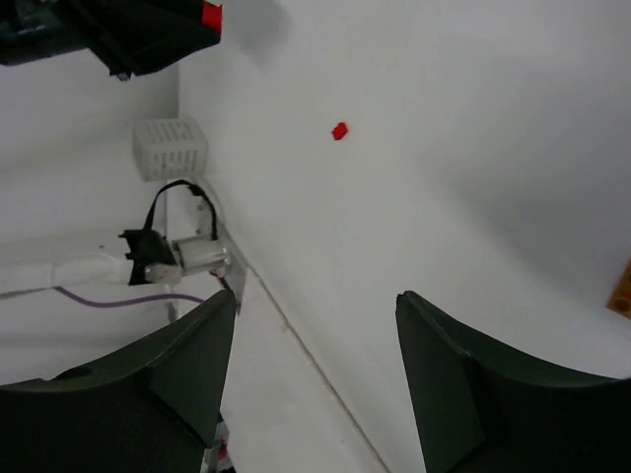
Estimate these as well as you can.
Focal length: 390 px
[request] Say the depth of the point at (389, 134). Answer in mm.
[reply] The camera is 329 millimetres from the point at (389, 134).
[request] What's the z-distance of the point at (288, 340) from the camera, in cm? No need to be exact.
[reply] 56 centimetres or so.
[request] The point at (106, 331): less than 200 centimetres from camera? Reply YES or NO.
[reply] YES
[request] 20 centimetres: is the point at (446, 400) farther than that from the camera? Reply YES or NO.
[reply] NO
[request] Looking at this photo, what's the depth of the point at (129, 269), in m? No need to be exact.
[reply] I'd estimate 0.58 metres.
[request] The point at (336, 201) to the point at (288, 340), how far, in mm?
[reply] I get 247 millimetres.
